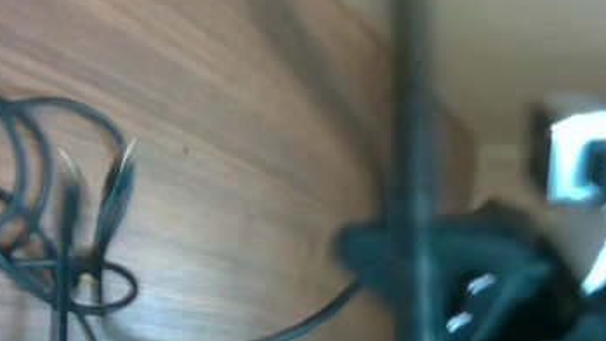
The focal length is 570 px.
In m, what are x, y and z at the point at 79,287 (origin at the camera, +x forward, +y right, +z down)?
(0.429, -0.167, 0.089)

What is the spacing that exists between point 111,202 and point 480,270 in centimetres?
31.7

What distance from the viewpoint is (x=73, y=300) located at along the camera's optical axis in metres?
0.425

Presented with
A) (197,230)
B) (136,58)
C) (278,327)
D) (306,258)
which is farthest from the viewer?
(306,258)

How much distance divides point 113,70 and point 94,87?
2.2 centimetres

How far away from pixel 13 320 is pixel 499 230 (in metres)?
0.330

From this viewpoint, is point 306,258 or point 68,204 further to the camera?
point 306,258

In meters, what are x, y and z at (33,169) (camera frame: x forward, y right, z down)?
(0.407, -0.186, 0.001)

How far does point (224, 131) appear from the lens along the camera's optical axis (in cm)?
54.9

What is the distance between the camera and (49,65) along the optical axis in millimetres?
419

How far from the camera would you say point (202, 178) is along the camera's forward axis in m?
0.527

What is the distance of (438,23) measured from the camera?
70.1cm

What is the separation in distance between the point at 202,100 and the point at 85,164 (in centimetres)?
13.0

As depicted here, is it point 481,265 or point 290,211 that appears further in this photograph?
point 290,211

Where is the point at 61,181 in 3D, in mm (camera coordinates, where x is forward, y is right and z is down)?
(422, -173, 9)

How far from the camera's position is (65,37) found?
42.9 centimetres

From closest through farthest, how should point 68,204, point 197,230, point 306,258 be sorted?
point 68,204 < point 197,230 < point 306,258

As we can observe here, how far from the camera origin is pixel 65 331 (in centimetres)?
42.0

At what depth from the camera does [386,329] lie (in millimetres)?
787

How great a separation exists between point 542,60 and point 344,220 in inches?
13.25

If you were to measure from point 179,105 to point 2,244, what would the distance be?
0.185m

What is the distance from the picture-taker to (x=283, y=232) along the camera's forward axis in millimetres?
616

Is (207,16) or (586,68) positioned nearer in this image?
(207,16)
